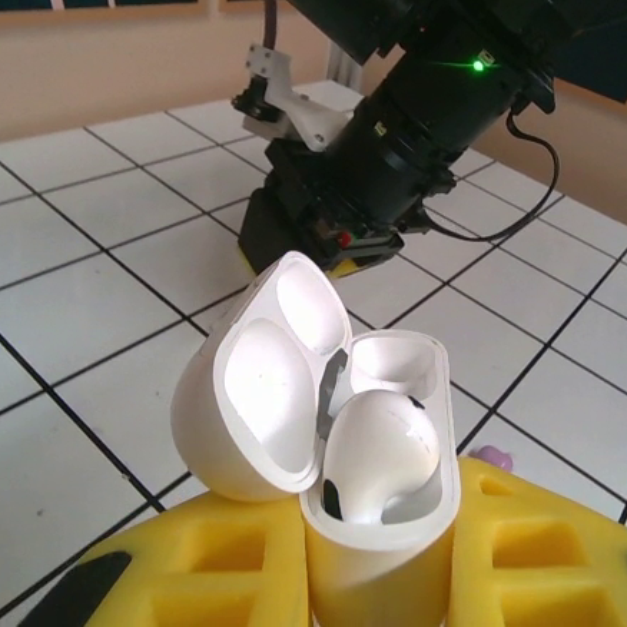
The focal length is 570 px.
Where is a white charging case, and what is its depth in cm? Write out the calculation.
Location: (272, 401)
Edge pixels: (215, 326), (452, 520)
Apparent size = √((452 - 215)² + (520 - 326)²) = 306 px
Actual size ≈ 4.1 cm
Distance = focal length × actual size / apparent size = 570 × 4.1 / 306 = 7.6 cm
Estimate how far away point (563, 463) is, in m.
0.366
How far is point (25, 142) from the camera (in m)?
0.540
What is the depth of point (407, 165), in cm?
28.3
